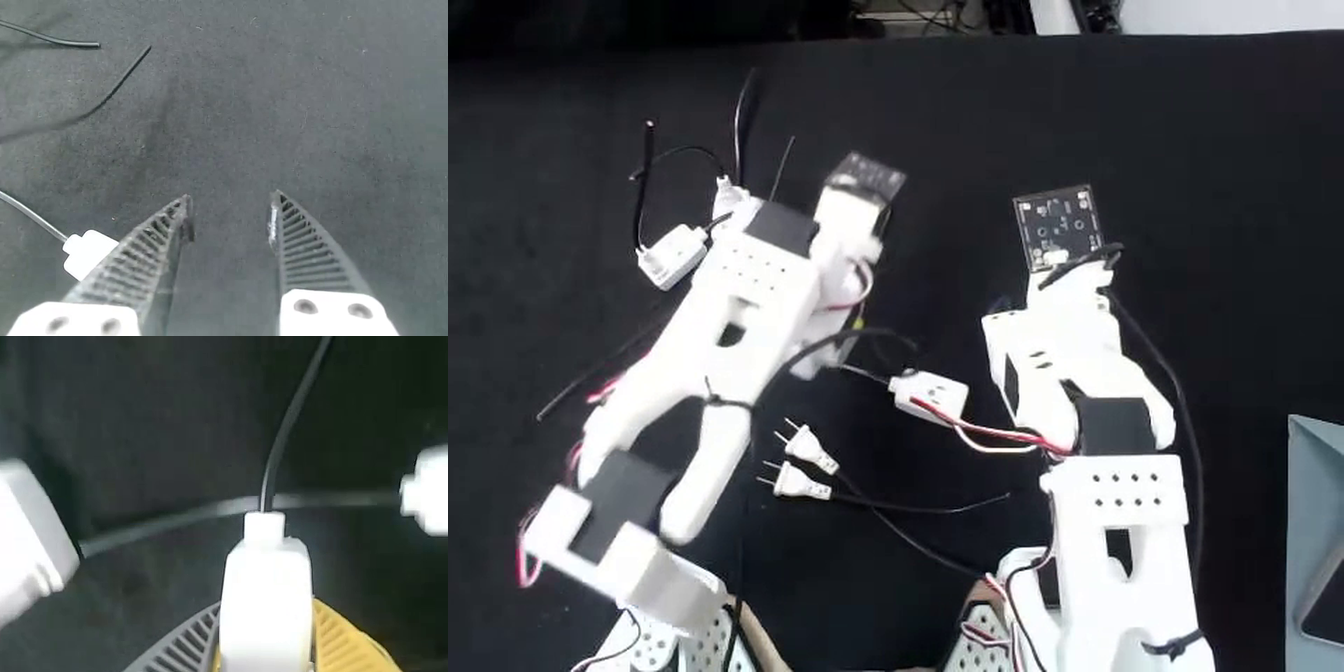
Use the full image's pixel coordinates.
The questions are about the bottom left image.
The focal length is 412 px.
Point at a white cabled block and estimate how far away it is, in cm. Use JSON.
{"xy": [261, 655], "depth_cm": 10.8}
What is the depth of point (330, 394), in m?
0.153
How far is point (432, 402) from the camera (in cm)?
15.4
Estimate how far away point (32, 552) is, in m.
0.155
